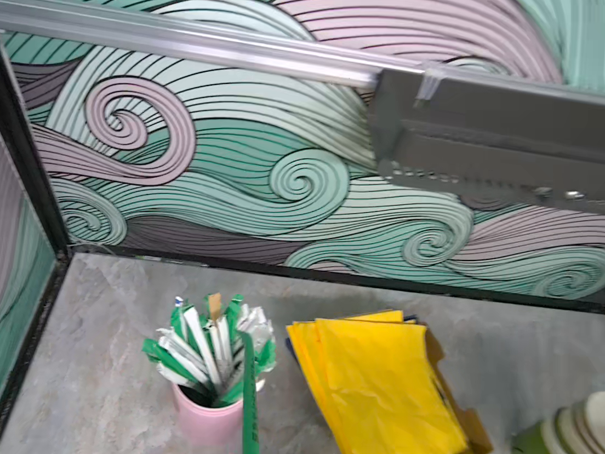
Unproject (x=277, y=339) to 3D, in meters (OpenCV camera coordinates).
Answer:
(-0.049, 0.189, 0.642)

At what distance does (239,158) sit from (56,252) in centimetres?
41.7

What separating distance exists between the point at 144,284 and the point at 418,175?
0.488m

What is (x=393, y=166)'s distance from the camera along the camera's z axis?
43.4 centimetres

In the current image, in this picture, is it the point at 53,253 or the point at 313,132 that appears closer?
the point at 313,132

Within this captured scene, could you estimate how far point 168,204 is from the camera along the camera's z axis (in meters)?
0.646

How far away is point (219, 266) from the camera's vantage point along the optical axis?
0.722m

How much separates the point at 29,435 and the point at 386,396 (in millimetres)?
524

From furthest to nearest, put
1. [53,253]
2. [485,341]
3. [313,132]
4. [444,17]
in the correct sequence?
[485,341], [53,253], [313,132], [444,17]

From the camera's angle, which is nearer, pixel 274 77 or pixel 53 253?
pixel 274 77

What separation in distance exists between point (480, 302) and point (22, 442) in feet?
2.798

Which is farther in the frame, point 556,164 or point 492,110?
point 492,110

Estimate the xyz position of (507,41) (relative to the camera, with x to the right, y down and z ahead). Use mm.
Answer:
(236, -201, 511)

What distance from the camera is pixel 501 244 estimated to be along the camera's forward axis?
0.781 m

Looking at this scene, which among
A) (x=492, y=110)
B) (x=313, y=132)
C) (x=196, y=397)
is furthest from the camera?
(x=313, y=132)

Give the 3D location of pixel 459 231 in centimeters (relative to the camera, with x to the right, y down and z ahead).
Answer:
(28.7, 1.5, 75.2)

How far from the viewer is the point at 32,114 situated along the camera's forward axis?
0.507 meters

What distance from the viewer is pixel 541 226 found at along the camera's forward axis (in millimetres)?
753

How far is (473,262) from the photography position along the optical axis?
0.813 metres

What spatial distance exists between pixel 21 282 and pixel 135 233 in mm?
210

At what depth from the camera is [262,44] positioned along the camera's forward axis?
0.463m

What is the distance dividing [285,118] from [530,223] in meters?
0.497

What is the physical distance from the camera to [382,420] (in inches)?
20.78
